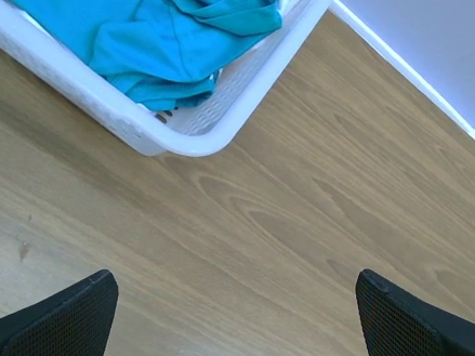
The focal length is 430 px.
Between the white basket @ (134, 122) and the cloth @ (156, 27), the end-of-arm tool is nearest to the white basket.
